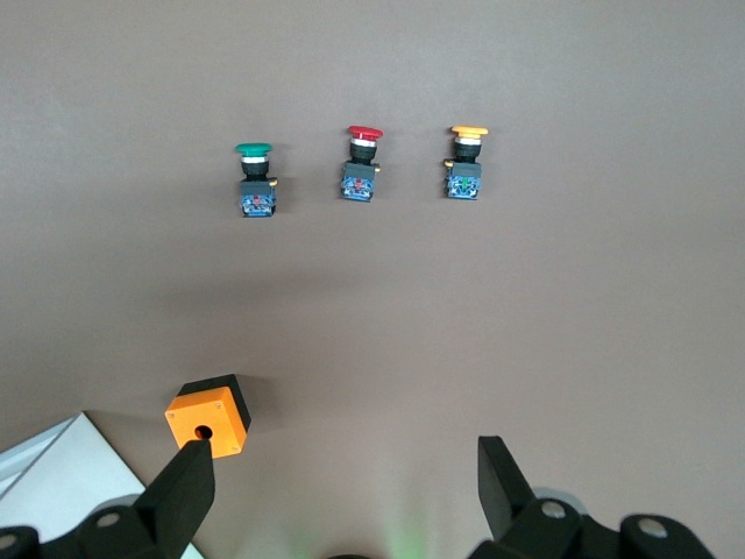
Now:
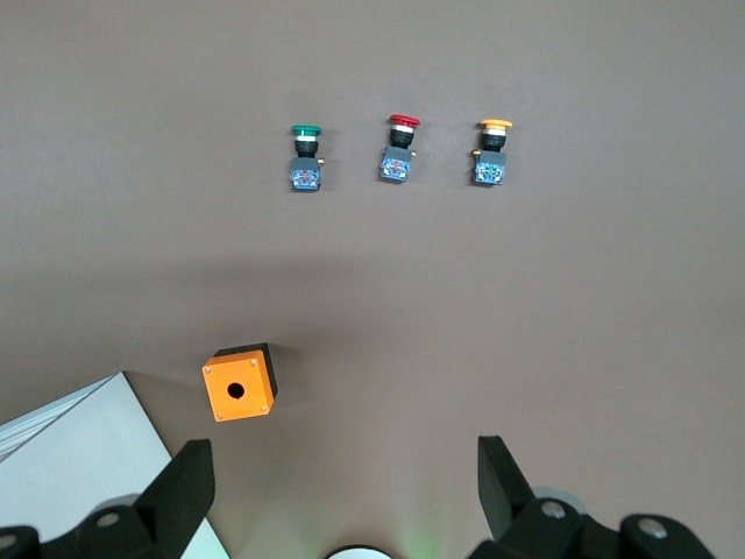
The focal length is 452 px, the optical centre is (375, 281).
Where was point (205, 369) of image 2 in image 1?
[168, 413]
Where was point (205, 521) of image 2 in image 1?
[190, 545]
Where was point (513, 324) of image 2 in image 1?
[495, 340]
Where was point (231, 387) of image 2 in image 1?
[198, 429]
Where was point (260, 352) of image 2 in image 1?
[226, 389]
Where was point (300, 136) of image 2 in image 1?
[247, 158]
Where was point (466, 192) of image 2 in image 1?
[438, 206]
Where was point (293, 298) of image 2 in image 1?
[258, 328]
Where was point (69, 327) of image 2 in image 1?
[18, 371]
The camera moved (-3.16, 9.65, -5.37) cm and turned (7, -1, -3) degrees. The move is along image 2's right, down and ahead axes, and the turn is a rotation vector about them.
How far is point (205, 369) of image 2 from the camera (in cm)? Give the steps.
Same point in image 1: (168, 413)
Lens distortion: small
Without the rotation = (168, 413) rotated by (-7, 1, 3) degrees = (160, 463)
Shift in y = 463 - 369 = 94 px
Pixels from centre = 463 - 281 = 182 px
Depth = (focal length * move down - pixels from centre * move ahead) / shift = (452 * 9.65 - 182 * (-5.37)) / 94 = (4361.8 - (-977.34)) / 94 = 5339.14 / 94 = 56.8 cm
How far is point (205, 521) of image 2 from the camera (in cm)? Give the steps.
Same point in image 1: (190, 545)
Lens distortion: small
Without the rotation = (190, 545) rotated by (-7, 1, 3) degrees = (168, 612)
Shift in y = 612 - 521 = 91 px
Pixels from centre = 612 - 281 = 331 px
Depth = (focal length * move down - pixels from centre * move ahead) / shift = (452 * 9.65 - 331 * (-5.37)) / 91 = (4361.8 - (-1777.47)) / 91 = 6139.27 / 91 = 67.5 cm
